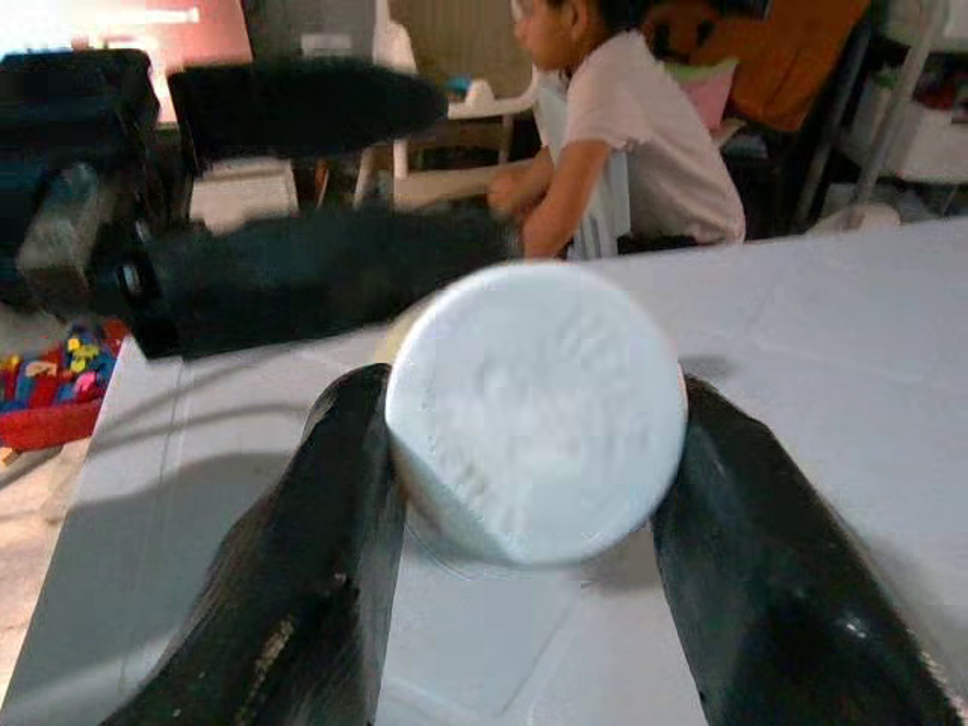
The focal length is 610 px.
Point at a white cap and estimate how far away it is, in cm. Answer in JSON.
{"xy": [533, 410], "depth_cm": 7.8}
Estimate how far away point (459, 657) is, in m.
0.193
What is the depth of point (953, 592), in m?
0.206
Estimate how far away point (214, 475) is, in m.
0.254
